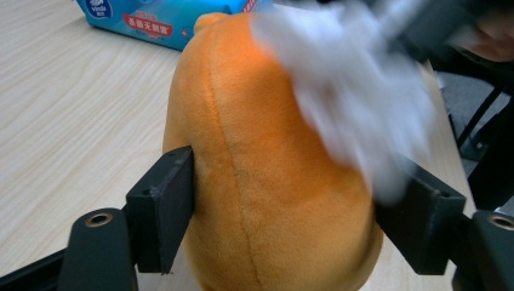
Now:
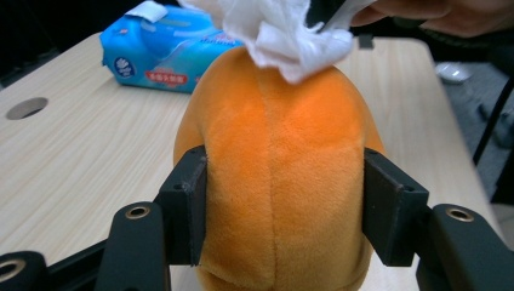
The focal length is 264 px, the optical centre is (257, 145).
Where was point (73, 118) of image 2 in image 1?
[28, 54]
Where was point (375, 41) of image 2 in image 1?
hidden
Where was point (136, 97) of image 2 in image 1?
[109, 43]
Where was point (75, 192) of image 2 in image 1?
[22, 138]
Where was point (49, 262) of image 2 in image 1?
out of view
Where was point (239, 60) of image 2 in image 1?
moved
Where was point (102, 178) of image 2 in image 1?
[58, 127]
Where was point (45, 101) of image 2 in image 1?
out of view
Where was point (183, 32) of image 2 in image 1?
out of view
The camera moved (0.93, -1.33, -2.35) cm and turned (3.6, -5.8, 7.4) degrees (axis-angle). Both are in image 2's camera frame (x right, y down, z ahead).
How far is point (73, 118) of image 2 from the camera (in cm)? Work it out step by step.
In image 1: (28, 54)
Lens distortion: small
Corrected for the turn = (28, 54) rotated by (-3.6, 5.8, -7.4) degrees = (66, 104)
Shift in y = 104 - 118 = -14 px
Pixels from centre = 104 - 145 = -41 px
Depth = (focal length * move down - pixels from centre * move ahead) / shift = (264 * (-1.33) - (-41) * (-2.35)) / (-14) = (-351.12 - 96.35) / (-14) = -447.47 / (-14) = 32.0 cm
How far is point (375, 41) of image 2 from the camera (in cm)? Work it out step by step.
In image 1: hidden, so can't triangulate
Estimated depth ~ 40.1 cm
